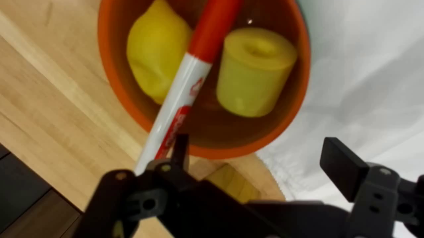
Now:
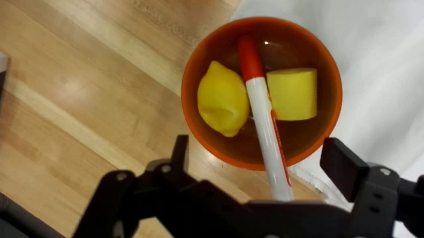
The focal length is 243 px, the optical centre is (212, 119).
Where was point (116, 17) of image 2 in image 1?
out of view
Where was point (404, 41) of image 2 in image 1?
out of view
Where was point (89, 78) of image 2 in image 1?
out of view
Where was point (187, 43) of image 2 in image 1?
out of view
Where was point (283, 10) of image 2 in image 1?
out of view
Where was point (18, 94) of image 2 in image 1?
out of view
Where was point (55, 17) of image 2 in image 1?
out of view
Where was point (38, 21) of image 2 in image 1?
out of view
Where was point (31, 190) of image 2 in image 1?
out of view
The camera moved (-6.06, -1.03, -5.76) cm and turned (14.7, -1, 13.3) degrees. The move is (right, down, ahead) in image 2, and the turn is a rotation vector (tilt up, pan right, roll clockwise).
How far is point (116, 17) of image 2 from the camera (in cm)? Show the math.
In image 1: out of view, so can't triangulate
Depth ≈ 25.2 cm
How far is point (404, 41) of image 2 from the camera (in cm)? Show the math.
In image 1: out of view, so can't triangulate
Depth ≈ 20.5 cm
